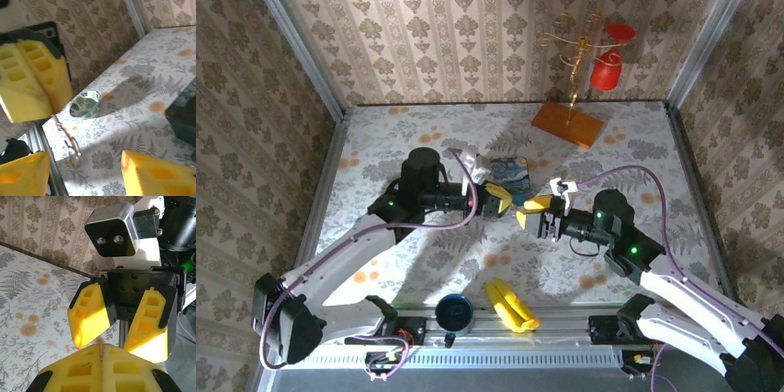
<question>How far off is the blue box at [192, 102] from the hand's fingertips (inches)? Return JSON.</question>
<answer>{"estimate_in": 11.4}</answer>
